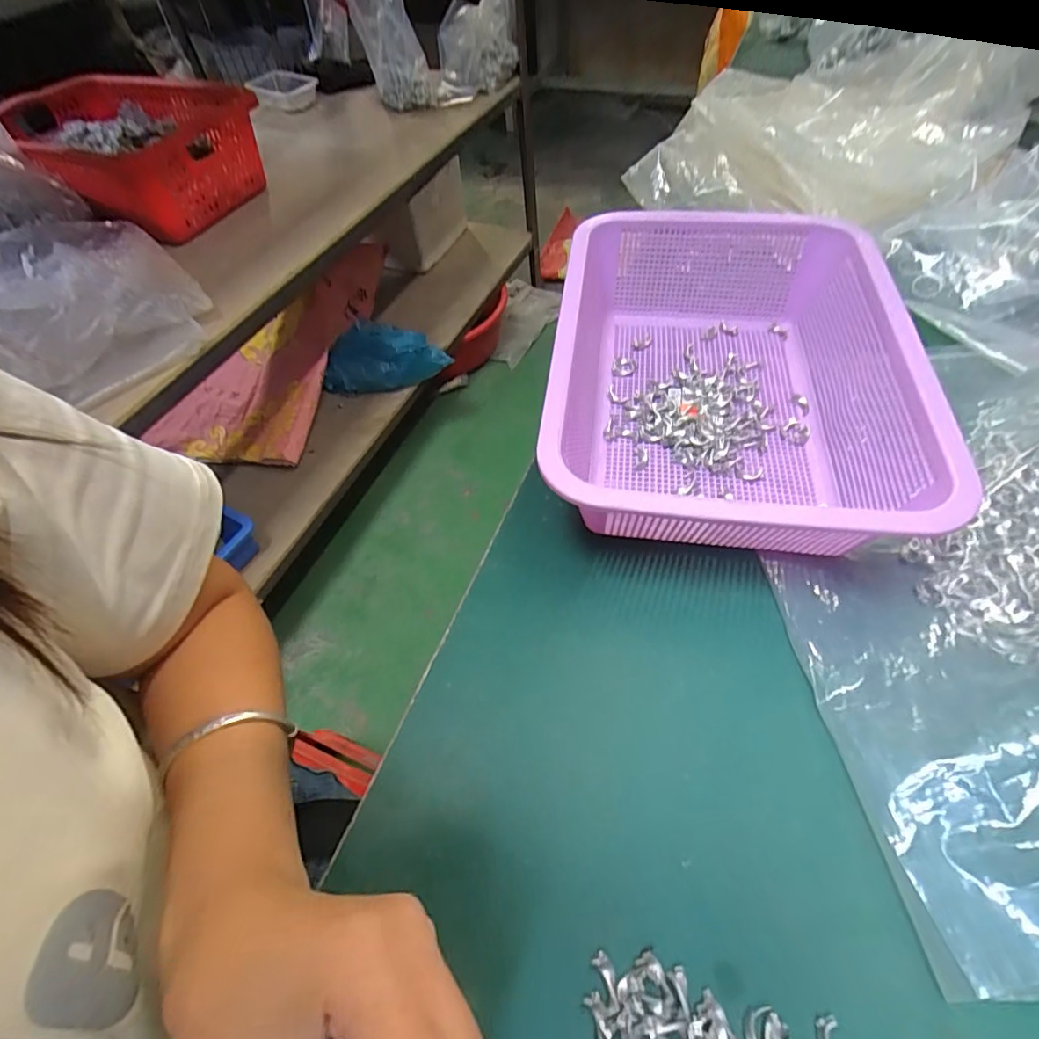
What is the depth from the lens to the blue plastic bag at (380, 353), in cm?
116.4
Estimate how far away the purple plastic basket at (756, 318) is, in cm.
36.4
